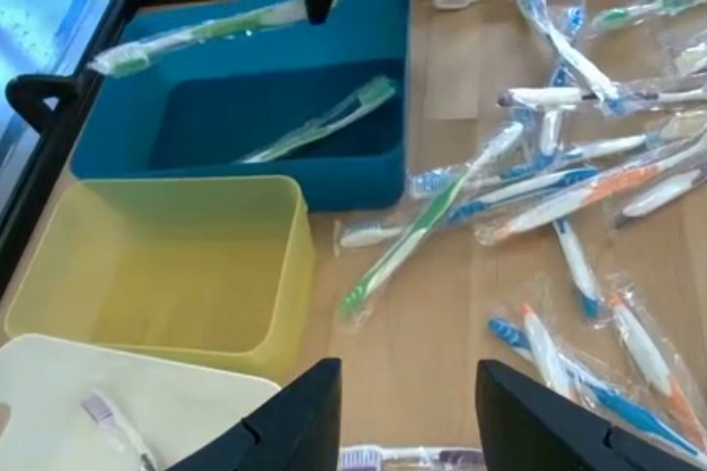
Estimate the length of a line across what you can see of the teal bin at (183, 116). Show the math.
True span ≈ 25.5 cm
Opposite edges: (94, 105), (405, 105)
Apparent span = 405 - 94 = 311 px
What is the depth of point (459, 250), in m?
0.367
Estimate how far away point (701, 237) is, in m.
0.338
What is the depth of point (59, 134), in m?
0.485
